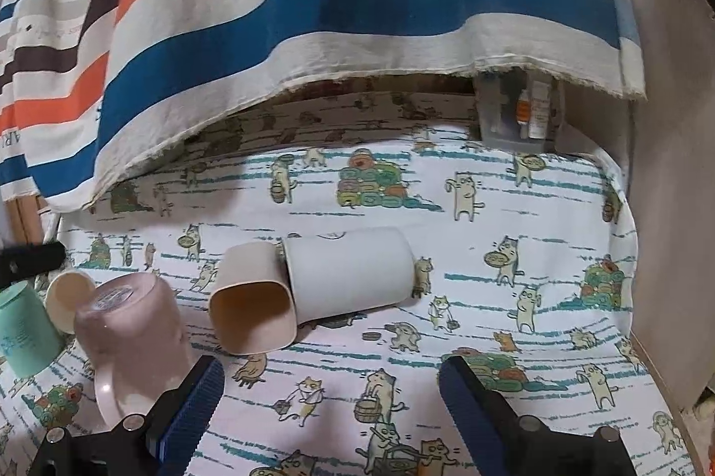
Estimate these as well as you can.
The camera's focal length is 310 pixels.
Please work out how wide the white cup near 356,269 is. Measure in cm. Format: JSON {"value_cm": 7.1}
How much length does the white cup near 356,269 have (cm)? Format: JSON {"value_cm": 11.1}
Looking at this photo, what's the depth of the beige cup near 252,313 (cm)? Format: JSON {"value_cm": 29.6}
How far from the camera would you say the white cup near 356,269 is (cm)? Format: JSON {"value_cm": 26.2}
